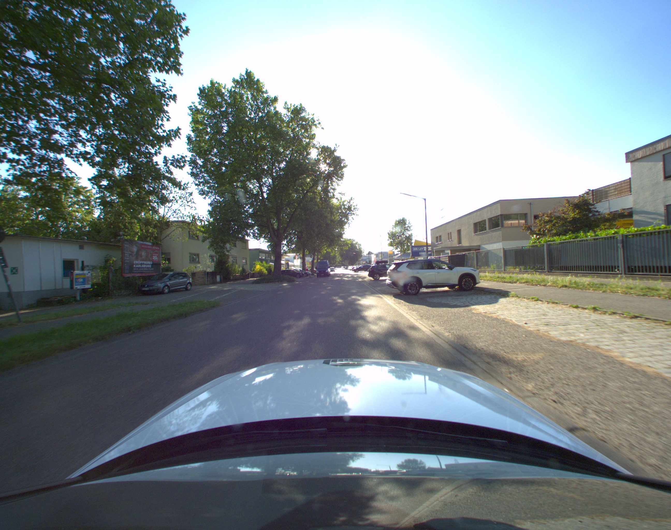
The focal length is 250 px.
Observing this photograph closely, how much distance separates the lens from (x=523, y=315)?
19.9 ft

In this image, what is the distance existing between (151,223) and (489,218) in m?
39.5

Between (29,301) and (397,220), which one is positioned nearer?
(29,301)

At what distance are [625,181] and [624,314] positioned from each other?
19.1m

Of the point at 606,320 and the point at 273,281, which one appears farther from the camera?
the point at 273,281

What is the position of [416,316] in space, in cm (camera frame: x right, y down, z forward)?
(207, 144, 686)

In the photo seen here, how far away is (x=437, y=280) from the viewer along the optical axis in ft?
40.0

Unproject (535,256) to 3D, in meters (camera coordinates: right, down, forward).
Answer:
(13.07, -0.46, 16.82)

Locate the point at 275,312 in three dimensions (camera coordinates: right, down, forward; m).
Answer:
(-2.01, 1.50, 7.79)

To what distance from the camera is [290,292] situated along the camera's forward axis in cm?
1514

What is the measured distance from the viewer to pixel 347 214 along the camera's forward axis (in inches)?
1959

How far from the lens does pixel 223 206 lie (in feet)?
77.7

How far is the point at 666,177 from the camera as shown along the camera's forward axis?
13.7m

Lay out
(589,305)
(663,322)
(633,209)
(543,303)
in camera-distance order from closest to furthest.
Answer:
1. (663,322)
2. (589,305)
3. (543,303)
4. (633,209)

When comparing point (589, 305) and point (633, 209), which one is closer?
point (589, 305)

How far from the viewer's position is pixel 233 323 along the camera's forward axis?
6.49m

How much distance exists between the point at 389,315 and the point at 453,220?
122 feet

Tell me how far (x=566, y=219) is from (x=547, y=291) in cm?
1084

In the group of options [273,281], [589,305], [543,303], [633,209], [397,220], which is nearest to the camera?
[589,305]

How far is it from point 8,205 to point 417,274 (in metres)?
43.9

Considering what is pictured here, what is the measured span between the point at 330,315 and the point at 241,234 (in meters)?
20.5

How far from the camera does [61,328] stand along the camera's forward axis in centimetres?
536

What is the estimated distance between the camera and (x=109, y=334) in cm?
598
